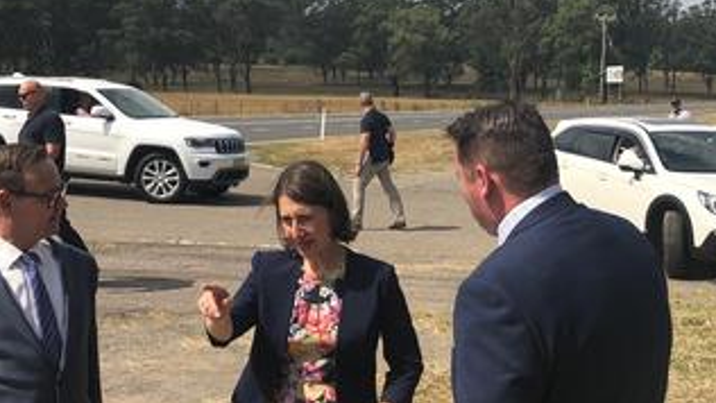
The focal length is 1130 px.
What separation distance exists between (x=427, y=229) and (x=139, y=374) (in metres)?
8.60

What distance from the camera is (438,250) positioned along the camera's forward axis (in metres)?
13.6

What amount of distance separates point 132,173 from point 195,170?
1.02m

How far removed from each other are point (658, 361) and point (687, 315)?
7.62 metres

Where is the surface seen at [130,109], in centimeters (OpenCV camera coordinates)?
(-351, -142, 1738)

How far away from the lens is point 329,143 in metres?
30.4

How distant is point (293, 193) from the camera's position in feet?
10.8

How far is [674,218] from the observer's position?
11884 millimetres

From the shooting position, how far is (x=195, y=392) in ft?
22.9

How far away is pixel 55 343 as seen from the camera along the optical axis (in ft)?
9.38

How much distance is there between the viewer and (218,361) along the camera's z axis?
779 cm

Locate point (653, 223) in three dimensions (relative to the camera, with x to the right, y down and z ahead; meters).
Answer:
(3.21, 0.23, 12.22)

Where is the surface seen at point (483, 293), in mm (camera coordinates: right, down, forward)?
(237, 172, 2139)

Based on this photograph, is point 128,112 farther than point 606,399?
Yes

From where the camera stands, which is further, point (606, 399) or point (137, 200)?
point (137, 200)

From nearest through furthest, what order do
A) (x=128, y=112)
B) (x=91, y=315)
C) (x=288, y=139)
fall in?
(x=91, y=315) → (x=128, y=112) → (x=288, y=139)

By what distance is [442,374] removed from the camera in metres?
7.58

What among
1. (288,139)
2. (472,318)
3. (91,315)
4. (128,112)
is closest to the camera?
(472,318)

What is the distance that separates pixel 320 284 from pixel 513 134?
1.14m

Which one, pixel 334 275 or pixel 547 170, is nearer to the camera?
pixel 547 170

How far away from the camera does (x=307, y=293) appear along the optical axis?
334 centimetres

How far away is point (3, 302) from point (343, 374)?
0.99 metres

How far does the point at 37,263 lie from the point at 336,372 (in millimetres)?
912
